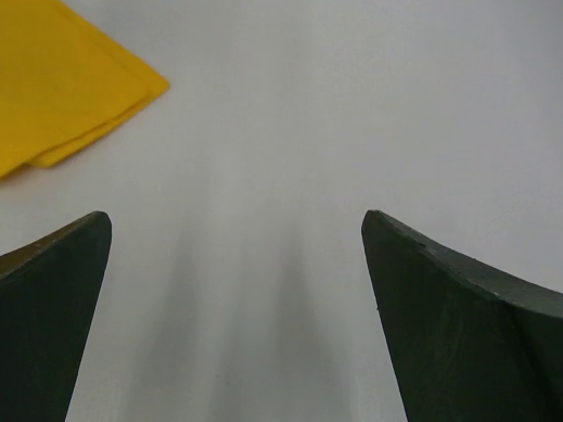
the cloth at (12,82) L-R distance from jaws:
Left by 0.155 m
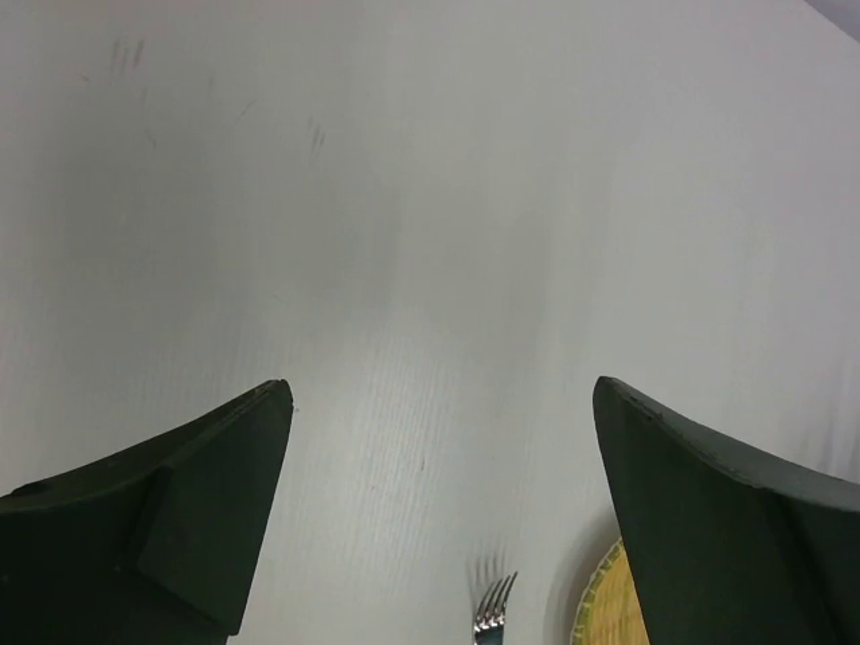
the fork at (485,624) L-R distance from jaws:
Right by 0.032 m
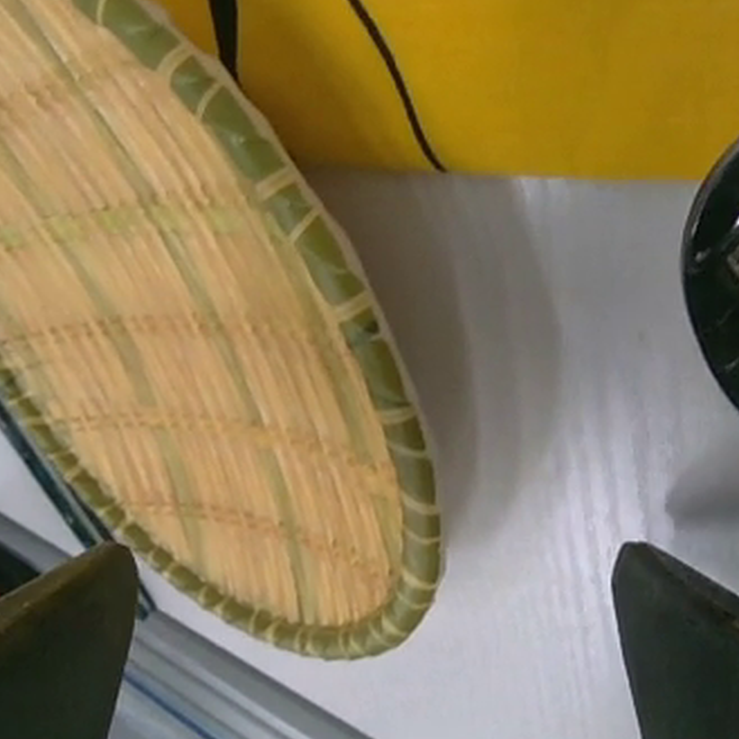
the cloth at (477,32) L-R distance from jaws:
Right by 0.015 m
